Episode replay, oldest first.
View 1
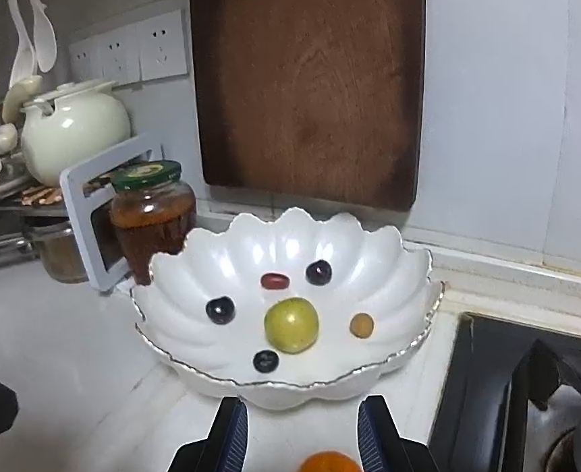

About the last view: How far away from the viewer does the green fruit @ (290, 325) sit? 34.8 cm.
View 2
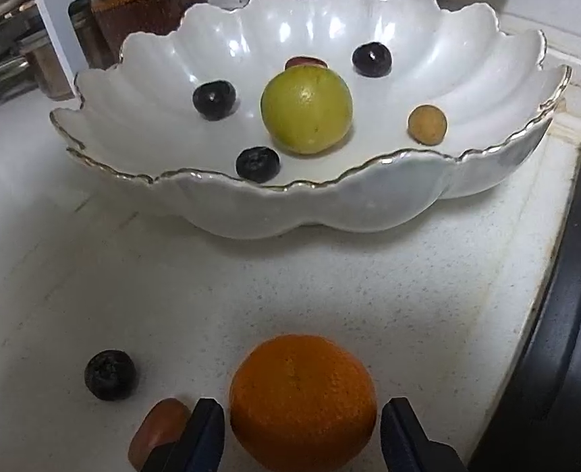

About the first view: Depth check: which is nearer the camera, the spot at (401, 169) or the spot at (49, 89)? The spot at (401, 169).
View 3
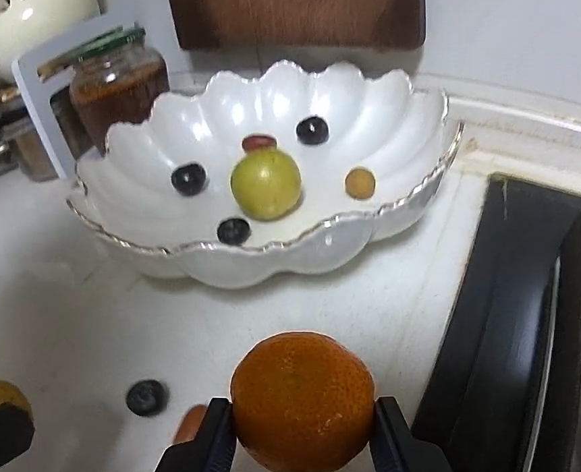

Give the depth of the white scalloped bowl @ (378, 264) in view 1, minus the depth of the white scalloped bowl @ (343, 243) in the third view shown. 24.6 cm.
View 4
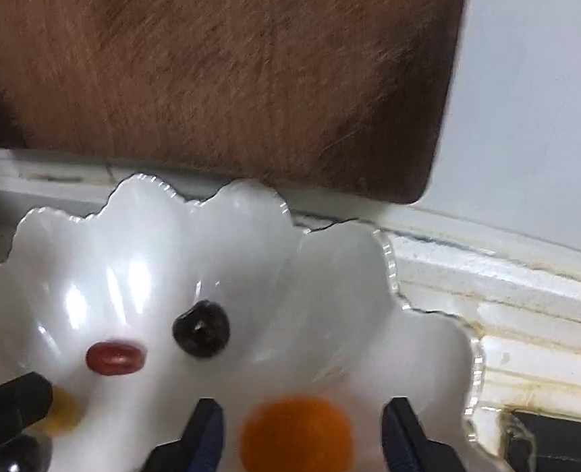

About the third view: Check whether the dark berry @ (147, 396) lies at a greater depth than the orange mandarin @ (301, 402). Yes.
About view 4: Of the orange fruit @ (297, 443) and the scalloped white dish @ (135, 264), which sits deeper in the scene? The scalloped white dish.
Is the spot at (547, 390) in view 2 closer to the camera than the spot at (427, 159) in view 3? Yes.
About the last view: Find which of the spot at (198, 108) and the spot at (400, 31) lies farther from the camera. The spot at (198, 108).
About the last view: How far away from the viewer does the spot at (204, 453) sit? 8.9 cm.
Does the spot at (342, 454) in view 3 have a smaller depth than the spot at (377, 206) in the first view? Yes.
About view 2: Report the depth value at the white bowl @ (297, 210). 14.0 cm.
